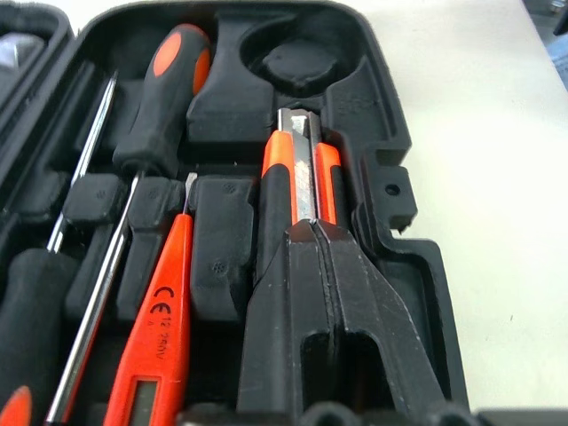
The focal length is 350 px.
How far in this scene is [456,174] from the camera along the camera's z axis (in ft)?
0.489

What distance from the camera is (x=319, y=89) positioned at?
15.8 centimetres

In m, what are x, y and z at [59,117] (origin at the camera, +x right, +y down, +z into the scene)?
(-0.087, -0.038, 0.137)

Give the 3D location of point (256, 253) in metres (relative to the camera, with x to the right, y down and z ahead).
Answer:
(-0.008, 0.012, 0.105)

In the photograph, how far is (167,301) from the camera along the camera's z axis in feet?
0.303

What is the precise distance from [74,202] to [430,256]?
111mm

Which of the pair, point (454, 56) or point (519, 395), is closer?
point (519, 395)

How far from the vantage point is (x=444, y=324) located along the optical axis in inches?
3.44

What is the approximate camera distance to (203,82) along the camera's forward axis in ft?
0.490

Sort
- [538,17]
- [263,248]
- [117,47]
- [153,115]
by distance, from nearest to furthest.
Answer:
[263,248] < [153,115] < [117,47] < [538,17]

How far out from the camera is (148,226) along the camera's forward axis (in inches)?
4.28

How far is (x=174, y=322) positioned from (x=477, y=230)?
11.4 centimetres

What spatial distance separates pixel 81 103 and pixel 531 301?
0.187 m

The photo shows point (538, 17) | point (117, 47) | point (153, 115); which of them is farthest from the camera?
point (538, 17)

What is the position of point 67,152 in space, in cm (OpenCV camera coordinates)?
(-8.2, -2.3, 13.3)

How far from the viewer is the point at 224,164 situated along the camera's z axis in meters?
0.137

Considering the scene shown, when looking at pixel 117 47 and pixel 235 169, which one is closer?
pixel 235 169

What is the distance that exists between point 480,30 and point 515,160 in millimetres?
99

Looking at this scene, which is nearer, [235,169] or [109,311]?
[109,311]

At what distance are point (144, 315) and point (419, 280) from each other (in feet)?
0.245

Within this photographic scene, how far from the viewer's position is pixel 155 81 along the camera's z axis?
5.49 inches

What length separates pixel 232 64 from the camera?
150 millimetres

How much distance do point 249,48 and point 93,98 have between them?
0.073 m
